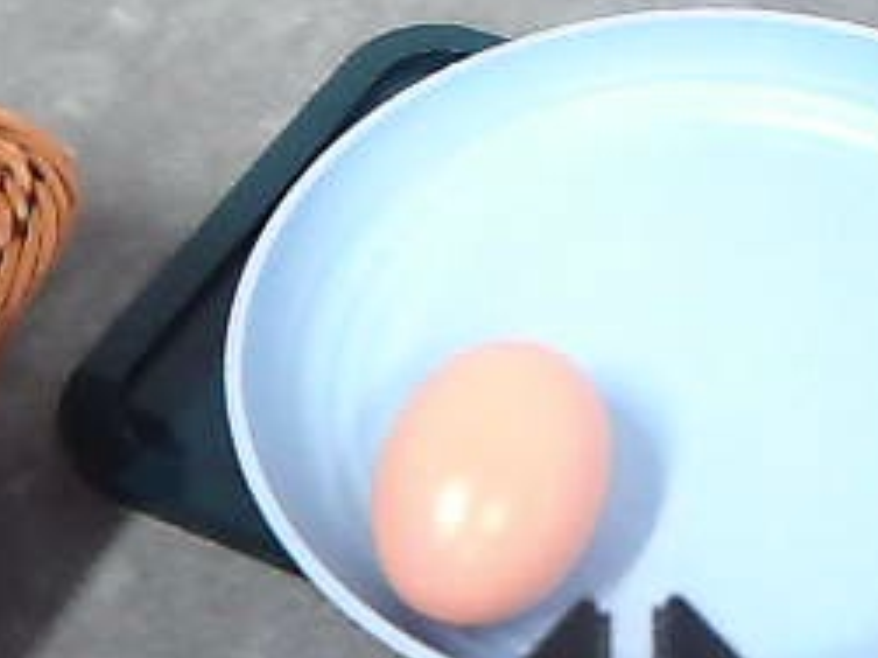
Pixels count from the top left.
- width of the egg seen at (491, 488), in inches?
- approximately 1.7 inches
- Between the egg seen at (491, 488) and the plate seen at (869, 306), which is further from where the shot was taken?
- the plate
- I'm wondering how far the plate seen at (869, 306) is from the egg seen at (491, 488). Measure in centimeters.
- approximately 11.2 centimeters
